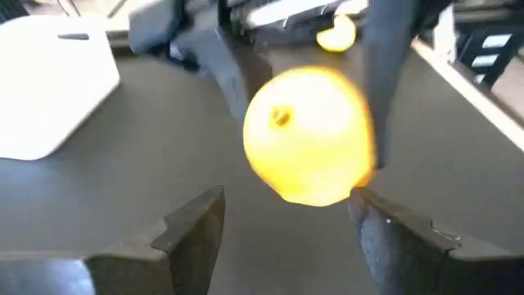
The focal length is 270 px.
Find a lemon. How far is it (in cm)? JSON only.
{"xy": [309, 146], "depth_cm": 9.8}
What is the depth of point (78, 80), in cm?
32.1
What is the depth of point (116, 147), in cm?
30.2
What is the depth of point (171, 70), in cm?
41.2
